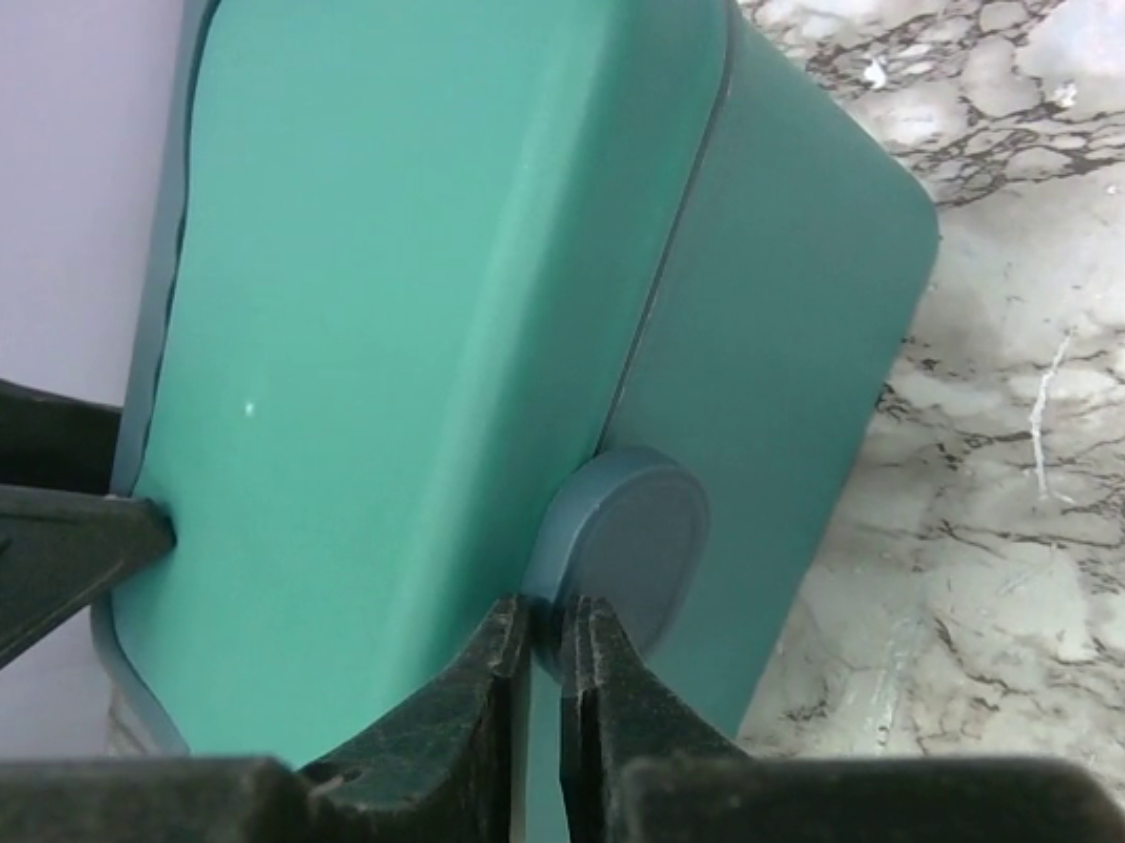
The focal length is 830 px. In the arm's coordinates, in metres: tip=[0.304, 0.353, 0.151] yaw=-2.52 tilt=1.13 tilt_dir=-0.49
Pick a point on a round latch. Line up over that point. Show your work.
Round latch: pixel (623, 551)
Spot straight below the gripper: (646, 604)
Gap right in the picture ≈ 0.009 m, after correcting for the viewing angle (in raw pixels, the point is left of the landing spot)
Gap up in the picture ≈ 0.009 m
Picture right, in the arm's axes = (cos(yaw), sin(yaw)) = (cos(-2.52), sin(-2.52)) = (-0.813, -0.582)
Picture up, in the arm's axes = (-sin(yaw), cos(yaw)) = (0.582, -0.813)
Move = gap right × picture right + gap up × picture up = 0.009 × (-0.813, -0.582) + 0.009 × (0.582, -0.813) = (-0.002, -0.013) m
Goal = tip + move = (0.304, 0.353) + (-0.002, -0.013) = (0.302, 0.340) m
Length of the move = √((-0.002)² + (-0.013)²) = 0.013 m
Lined up before the move (within 0.02 m)? 0.013 < 0.02, so yes
